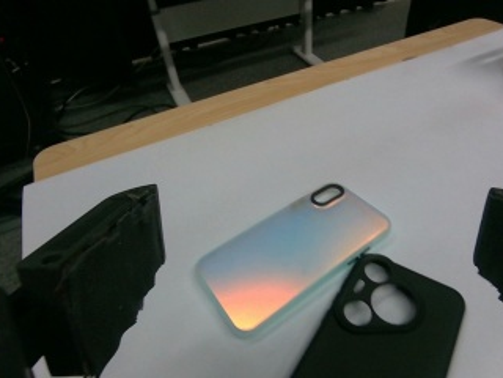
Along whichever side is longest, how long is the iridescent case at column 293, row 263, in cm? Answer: 15.2
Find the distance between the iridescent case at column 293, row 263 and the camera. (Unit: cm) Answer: 26.0
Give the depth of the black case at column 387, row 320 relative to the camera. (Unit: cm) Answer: 22.6
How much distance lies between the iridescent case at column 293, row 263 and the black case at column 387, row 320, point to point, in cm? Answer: 7.7
